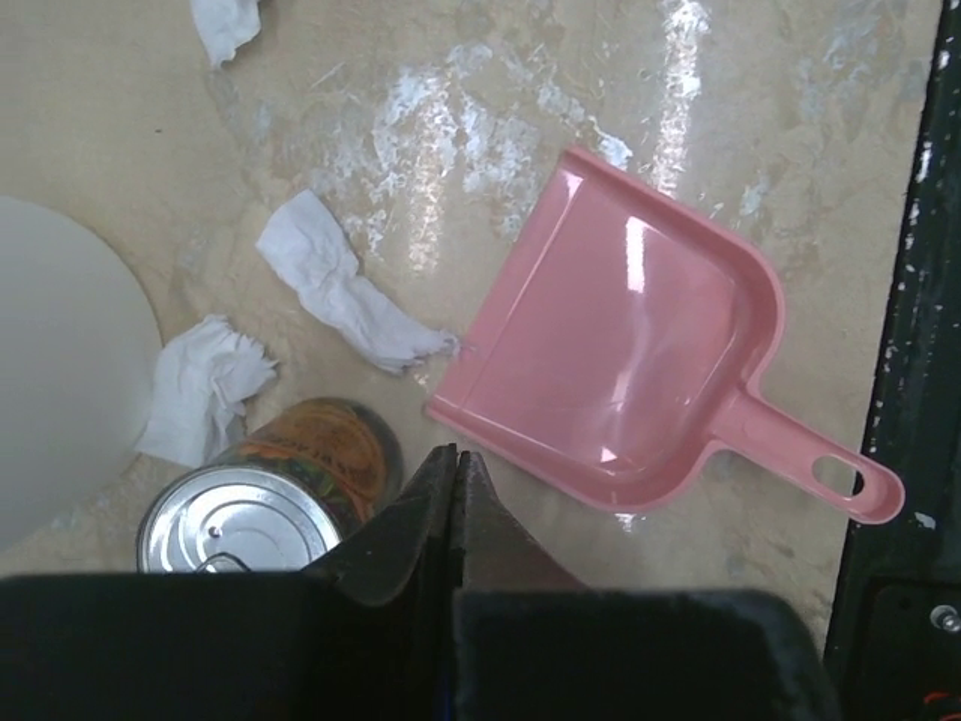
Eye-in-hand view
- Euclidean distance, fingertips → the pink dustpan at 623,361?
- The Euclidean distance from the gripper fingertips to the pink dustpan at 623,361 is 6.4 inches.
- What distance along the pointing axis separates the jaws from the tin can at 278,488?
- Ignoring sideways offset, the tin can at 278,488 is ahead of the fingertips along the approach axis by 0.7 inches.
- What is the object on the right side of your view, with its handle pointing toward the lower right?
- A pink dustpan.
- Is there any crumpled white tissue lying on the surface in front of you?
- Yes, there is.
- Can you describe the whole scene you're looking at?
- I see a worn, shiny beige surface with a pink dustpan on the right and crumpled pieces of white tissue to its left. A metal can with a pull-tab lid and a printed label stands at the lower left, near a large, pale rounded object at the left edge. My dark gripper is visible at the bottom, and a dark, chipped edge runs down the right side.
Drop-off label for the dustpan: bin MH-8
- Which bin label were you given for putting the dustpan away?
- Bin MH-8.
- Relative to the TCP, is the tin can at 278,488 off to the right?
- no
